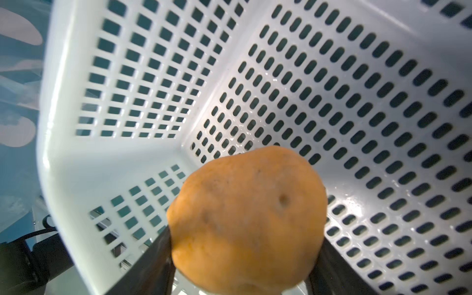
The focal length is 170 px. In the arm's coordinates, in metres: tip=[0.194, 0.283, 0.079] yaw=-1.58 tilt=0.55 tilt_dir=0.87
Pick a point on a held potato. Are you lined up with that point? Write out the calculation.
Held potato: pixel (247, 217)
Spot straight below the gripper: (236, 234)
Error right in the picture ≈ 0.014 m
Error up in the picture ≈ 0.023 m
Picture right, in the arm's axes = (cos(yaw), sin(yaw)) = (cos(-1.58), sin(-1.58)) = (-0.009, -1.000)
Picture up, in the arm's axes = (-sin(yaw), cos(yaw)) = (1.000, -0.009)
Move = error right × picture right + error up × picture up = 0.014 × (-0.009, -1.000) + 0.023 × (1.000, -0.009) = (0.023, -0.014) m
Goal = tip + move = (0.194, 0.283) + (0.023, -0.014) = (0.217, 0.269) m
Distance to move = √(0.023² + (-0.014)²) = 0.027 m
Lined up (within 0.02 m)? 0.027 ≥ 0.02, so no
